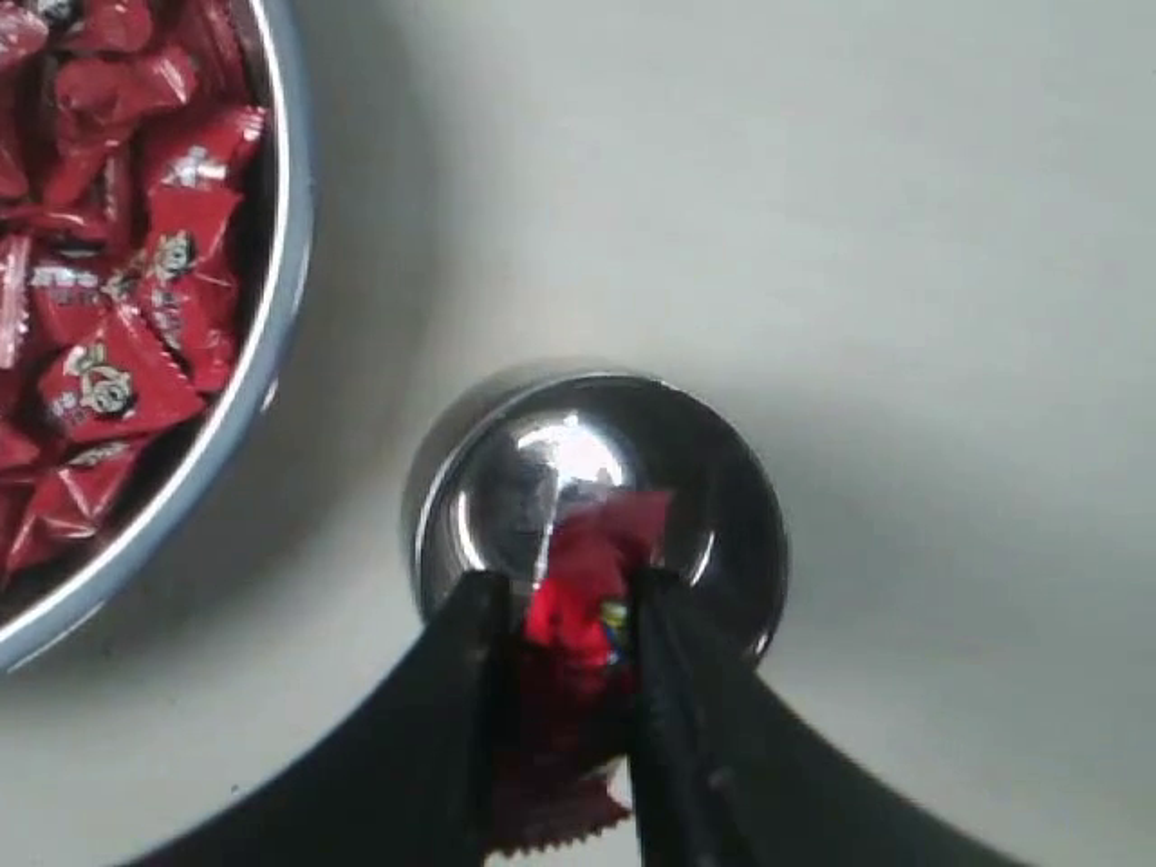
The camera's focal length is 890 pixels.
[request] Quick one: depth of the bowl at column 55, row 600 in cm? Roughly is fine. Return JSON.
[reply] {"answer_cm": 18}
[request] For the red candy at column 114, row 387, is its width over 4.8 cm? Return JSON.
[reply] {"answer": false}
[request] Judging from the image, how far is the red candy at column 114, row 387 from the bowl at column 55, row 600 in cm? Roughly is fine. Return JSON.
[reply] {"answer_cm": 5}
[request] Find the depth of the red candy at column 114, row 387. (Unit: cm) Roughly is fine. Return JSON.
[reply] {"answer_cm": 19}
